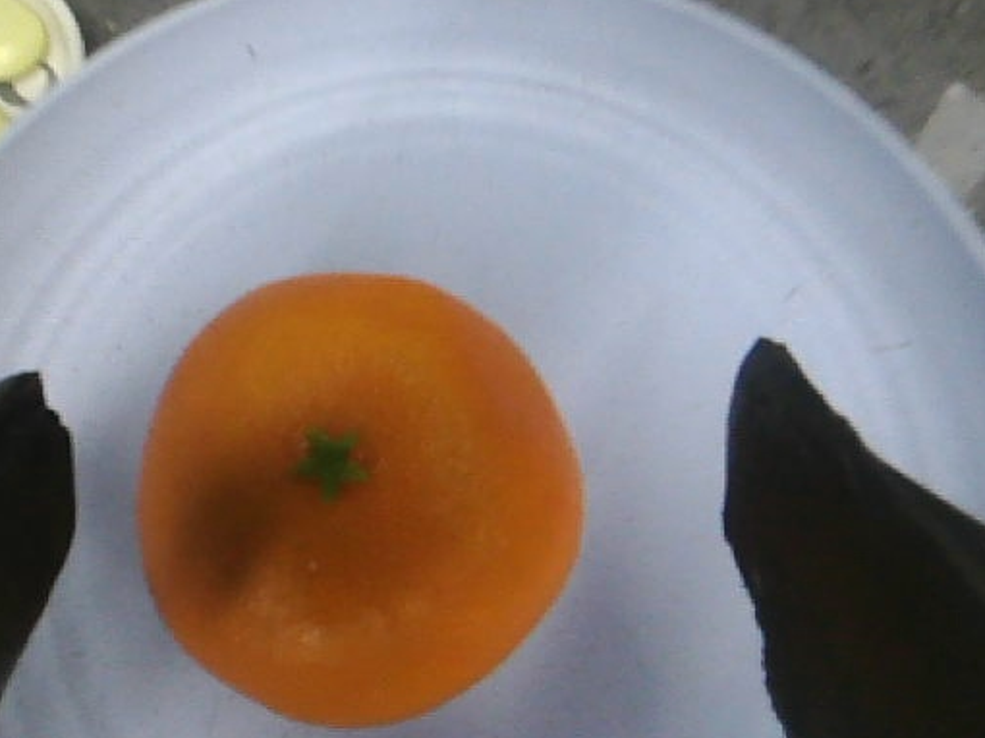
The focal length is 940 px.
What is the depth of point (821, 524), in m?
0.086
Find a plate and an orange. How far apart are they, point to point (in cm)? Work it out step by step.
Plate: pixel (561, 141), depth ≈ 22.2 cm
Orange: pixel (364, 501), depth ≈ 13.4 cm
Difference in the image plane ≈ 7.3 cm
Depth difference = 22.2 - 13.4 = 8.8 cm
Straight-line distance = √(difference in the image plane² + depth difference²) = √(7.3² + 8.8²) = 11.4 cm
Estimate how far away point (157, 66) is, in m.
0.204
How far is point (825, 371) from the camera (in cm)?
20.3
